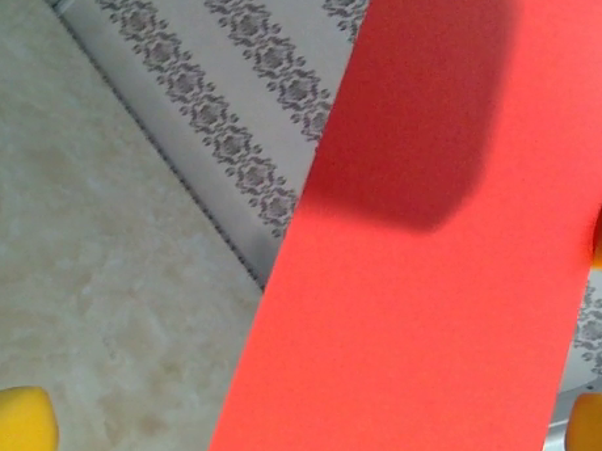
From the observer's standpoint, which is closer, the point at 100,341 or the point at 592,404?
the point at 592,404

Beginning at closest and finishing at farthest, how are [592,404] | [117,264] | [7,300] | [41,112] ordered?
1. [592,404]
2. [7,300]
3. [117,264]
4. [41,112]

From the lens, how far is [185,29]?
0.780 metres

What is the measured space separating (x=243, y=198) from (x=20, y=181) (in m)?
0.375

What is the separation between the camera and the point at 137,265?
0.541 metres

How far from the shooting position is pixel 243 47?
765mm

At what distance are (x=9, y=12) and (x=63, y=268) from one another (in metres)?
0.391

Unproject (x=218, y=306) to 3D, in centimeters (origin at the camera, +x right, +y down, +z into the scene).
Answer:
(-9.9, 9.7, 62.3)

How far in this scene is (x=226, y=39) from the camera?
30.27 inches

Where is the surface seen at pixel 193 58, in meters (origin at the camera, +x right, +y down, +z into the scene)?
(-0.163, -0.254, 0.786)

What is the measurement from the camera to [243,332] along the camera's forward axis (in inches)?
24.97

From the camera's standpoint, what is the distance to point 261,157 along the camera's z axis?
79.0 cm

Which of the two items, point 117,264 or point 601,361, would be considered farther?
point 601,361

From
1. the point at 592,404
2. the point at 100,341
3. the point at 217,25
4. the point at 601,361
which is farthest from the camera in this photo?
the point at 217,25

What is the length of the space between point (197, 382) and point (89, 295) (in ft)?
0.439

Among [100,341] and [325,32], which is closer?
[100,341]

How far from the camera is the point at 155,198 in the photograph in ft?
2.157

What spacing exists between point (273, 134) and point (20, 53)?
34.3 cm

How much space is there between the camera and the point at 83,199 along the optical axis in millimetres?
534

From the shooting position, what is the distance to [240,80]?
776 mm

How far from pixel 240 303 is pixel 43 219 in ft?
0.906

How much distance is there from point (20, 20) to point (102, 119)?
0.159m

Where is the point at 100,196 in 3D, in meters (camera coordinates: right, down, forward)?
(-0.218, -0.032, 0.563)
